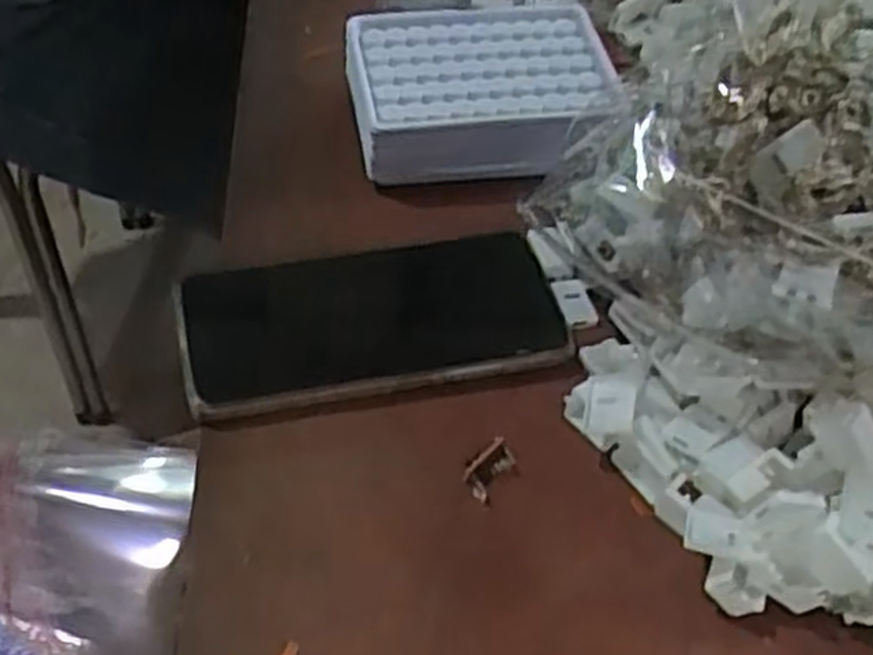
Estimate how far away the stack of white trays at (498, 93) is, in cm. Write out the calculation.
Edges: (350, 100), (618, 81)
Actual span: about 14.3 cm
Span in the image = sqrt((618 - 350)^2 + (100 - 81)^2) = 269 px
Focal length: about 960 px
Depth = focal length * actual span / span in the image = 960 * 14.3 / 269 = 51.0 cm
